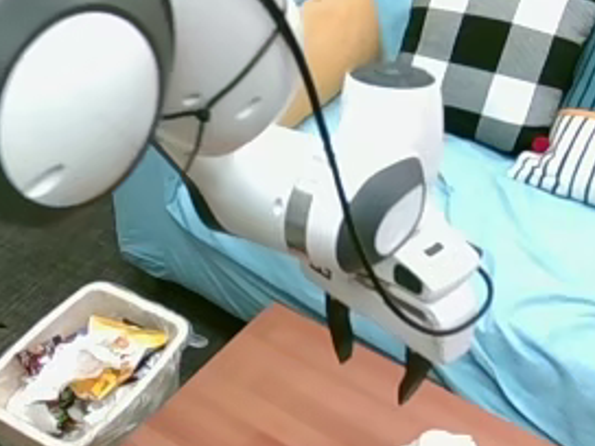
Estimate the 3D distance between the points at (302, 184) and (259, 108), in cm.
19.5
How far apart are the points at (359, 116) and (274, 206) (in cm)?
9.4
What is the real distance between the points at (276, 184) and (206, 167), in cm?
5.6
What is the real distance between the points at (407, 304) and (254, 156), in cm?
21.6
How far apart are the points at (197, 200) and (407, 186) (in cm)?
17.0
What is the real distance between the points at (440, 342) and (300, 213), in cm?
20.4
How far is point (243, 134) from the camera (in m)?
0.478
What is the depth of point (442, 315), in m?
0.744
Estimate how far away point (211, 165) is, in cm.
65.9
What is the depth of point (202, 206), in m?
0.712
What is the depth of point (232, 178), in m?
0.682
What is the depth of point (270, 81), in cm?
45.2
